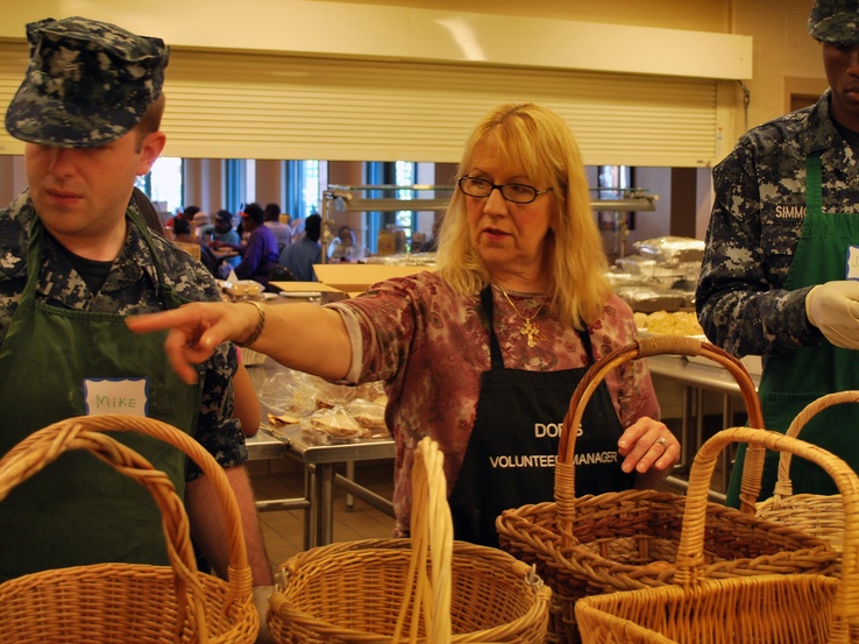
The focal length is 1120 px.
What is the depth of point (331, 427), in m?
3.037
